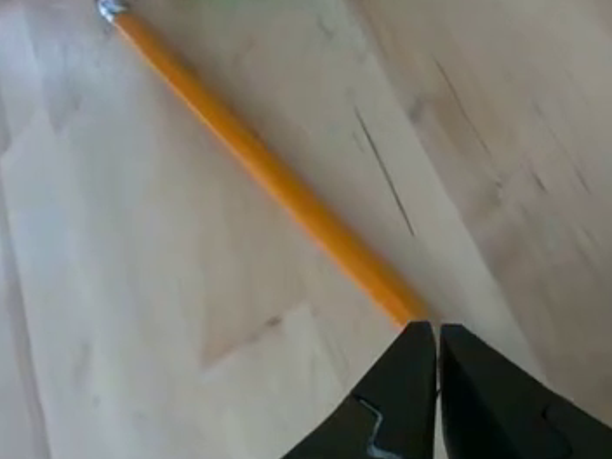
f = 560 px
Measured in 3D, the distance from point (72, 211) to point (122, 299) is 0.051 m.
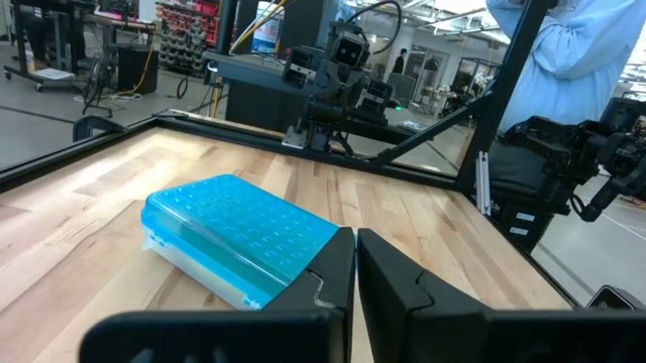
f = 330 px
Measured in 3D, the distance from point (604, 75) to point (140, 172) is 1.084 m.
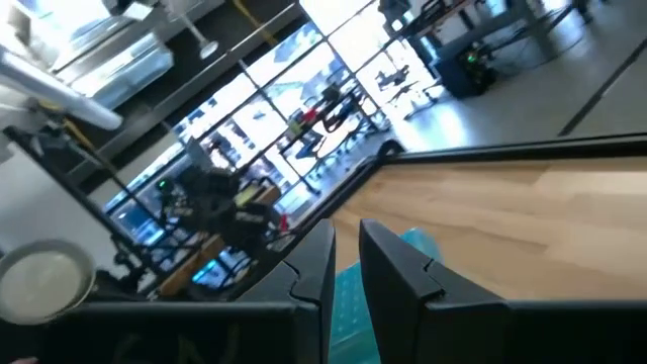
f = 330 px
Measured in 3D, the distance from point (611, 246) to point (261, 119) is 3.688 m.
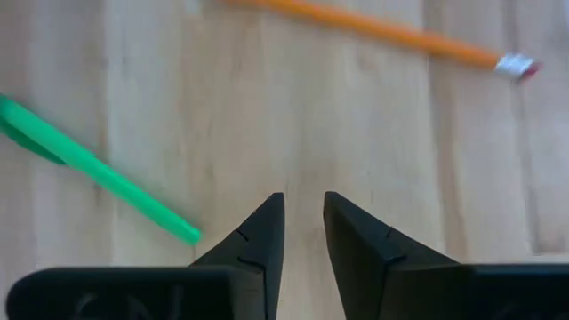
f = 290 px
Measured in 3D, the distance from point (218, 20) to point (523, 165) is 0.186 m.
